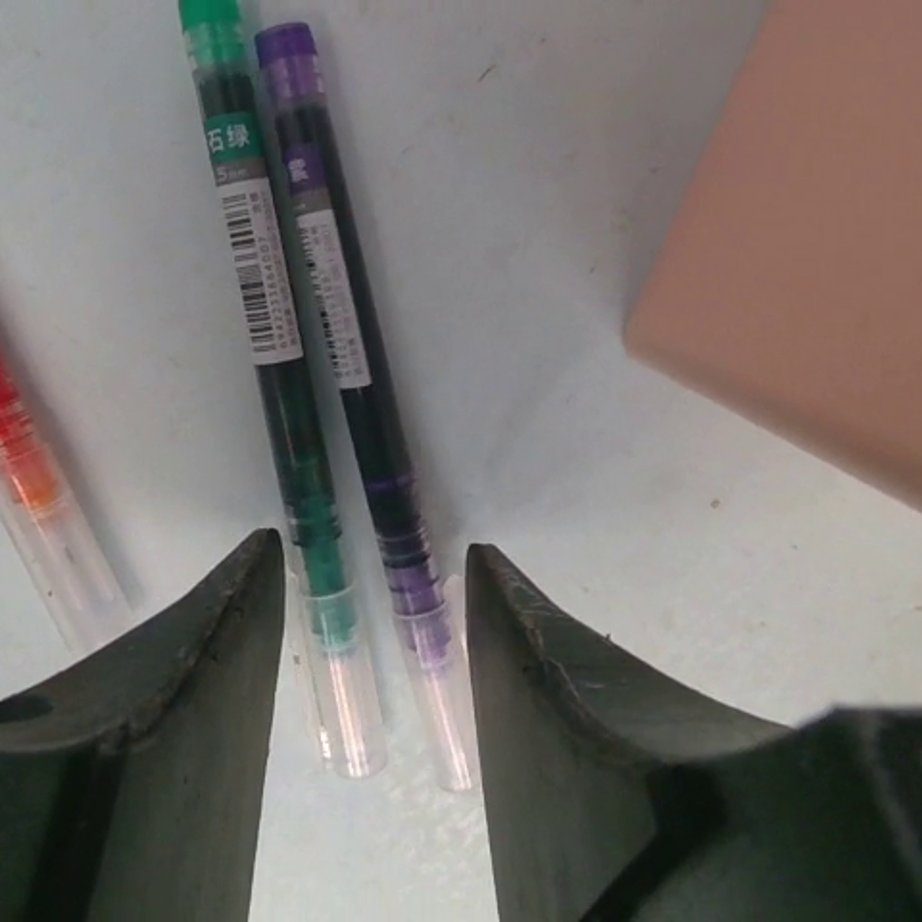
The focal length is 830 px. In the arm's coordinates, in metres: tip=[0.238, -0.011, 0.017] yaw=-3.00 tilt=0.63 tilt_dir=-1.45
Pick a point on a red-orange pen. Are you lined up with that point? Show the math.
Red-orange pen: pixel (16, 461)
Spot straight below the gripper: (369, 549)
Gap right in the image ≈ -0.062 m
Gap up in the image ≈ 0.018 m
Image right, in the arm's axes = (cos(yaw), sin(yaw)) = (cos(-3.00), sin(-3.00)) = (-0.990, -0.141)
Image up, in the arm's axes = (-sin(yaw), cos(yaw)) = (0.141, -0.990)
Move = gap right × image right + gap up × image up = -0.062 × (-0.990, -0.141) + 0.018 × (0.141, -0.990) = (0.064, -0.009) m
Target = tip + move = (0.238, -0.011) + (0.064, -0.009) = (0.302, -0.020) m
Distance to move = √(0.064² + (-0.009)²) = 0.065 m
Lined up (within 0.02 m)? 0.065 ≥ 0.02, so no
